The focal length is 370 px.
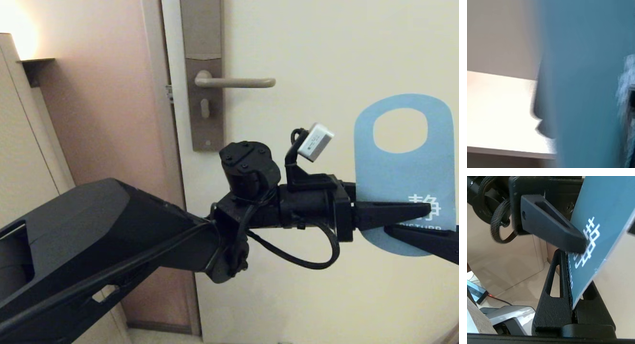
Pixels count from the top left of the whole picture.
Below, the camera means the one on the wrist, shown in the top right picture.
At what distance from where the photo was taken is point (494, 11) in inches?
46.40

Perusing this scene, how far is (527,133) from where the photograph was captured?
1.06m

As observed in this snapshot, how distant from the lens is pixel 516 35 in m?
1.24

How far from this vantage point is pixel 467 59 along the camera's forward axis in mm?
1220

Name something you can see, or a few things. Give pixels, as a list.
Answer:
- sign (587, 48)

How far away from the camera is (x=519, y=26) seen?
1228mm
